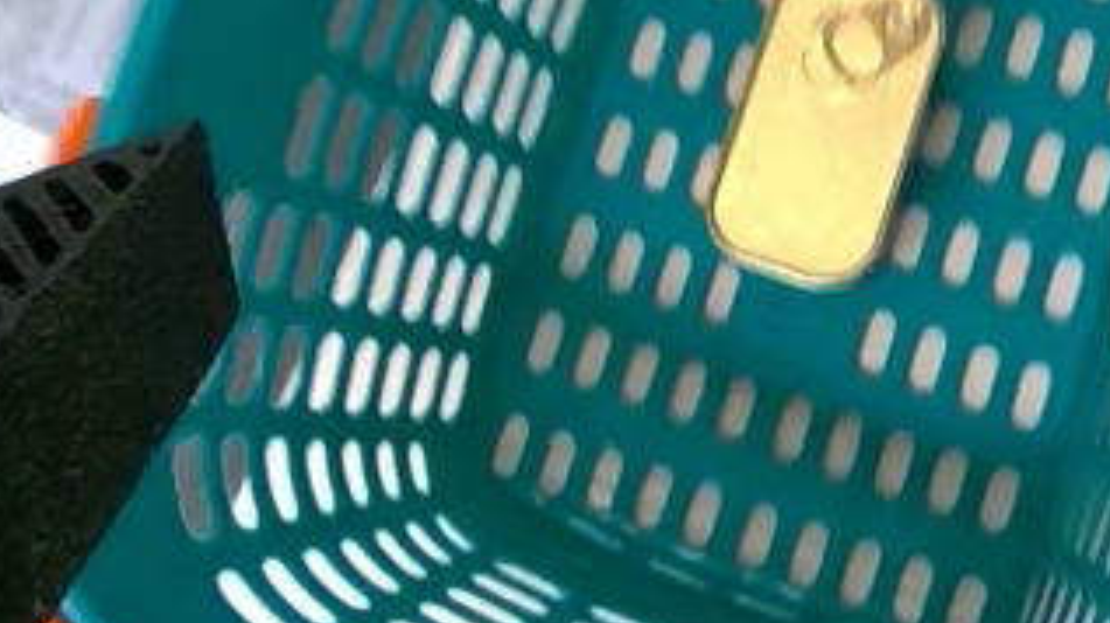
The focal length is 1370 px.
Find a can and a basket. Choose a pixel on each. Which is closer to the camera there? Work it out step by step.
Can: at (828, 127), depth ≈ 43.1 cm
Basket: at (197, 8), depth ≈ 30.5 cm
Compare the depths: 30.5 < 43.1
Answer: basket
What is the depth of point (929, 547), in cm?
45.0
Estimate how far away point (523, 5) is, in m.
0.44
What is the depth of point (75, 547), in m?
0.11
